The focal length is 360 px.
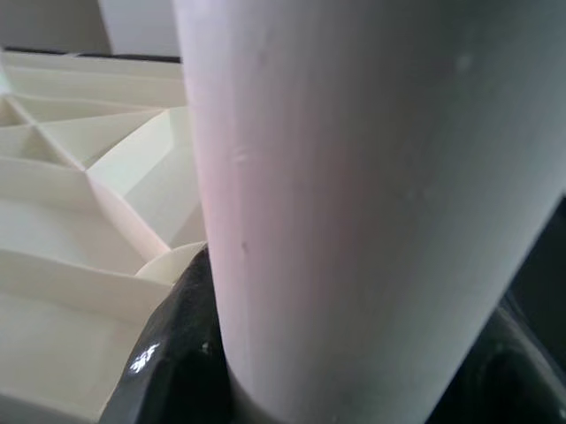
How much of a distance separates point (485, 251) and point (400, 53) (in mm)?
30

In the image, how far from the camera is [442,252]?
4.8 cm

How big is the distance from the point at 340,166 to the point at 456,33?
18 millimetres

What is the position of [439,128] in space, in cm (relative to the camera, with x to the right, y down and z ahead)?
(1.8, -0.9, 4.1)

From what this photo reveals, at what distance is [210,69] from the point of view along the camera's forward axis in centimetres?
4.7

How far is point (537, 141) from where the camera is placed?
0.043m

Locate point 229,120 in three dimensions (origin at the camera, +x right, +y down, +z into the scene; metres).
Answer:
(-0.007, -0.012, 0.048)

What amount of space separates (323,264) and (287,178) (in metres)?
0.013

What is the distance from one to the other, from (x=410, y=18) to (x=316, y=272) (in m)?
0.033

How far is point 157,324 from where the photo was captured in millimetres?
60

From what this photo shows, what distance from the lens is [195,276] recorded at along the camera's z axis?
67 mm

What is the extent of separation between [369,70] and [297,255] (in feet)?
0.085

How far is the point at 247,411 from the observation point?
0.195 ft

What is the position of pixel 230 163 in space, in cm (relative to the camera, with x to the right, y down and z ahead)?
(-0.7, -0.6, 5.0)

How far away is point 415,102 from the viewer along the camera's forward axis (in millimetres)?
40

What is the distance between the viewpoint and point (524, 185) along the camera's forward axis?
46mm

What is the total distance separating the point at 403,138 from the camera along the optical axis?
0.136 ft

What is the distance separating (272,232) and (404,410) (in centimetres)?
3.6
